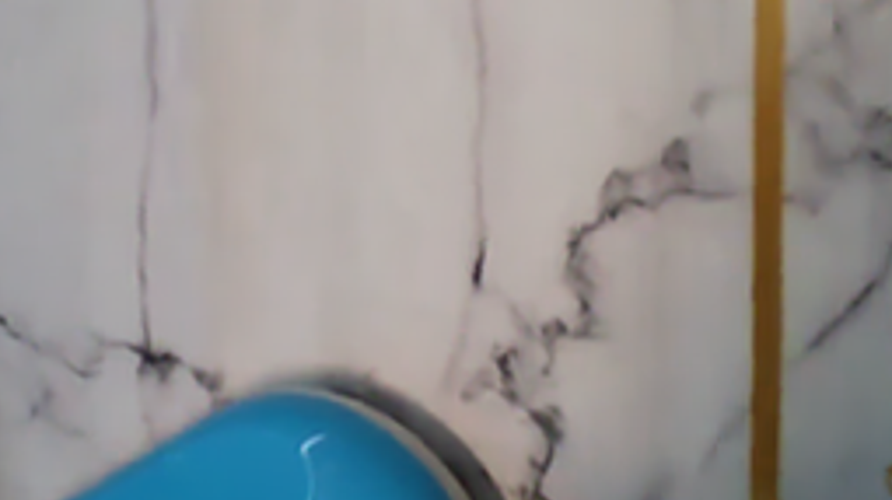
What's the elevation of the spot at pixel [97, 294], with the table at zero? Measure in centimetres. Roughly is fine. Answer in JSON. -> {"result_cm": 0}
